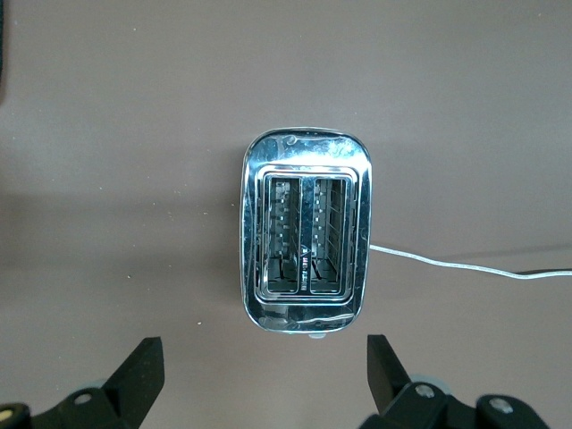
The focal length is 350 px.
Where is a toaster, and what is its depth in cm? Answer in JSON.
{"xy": [304, 237], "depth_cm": 41.5}
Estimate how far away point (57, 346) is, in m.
0.599
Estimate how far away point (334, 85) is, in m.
0.557
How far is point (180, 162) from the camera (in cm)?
56.4
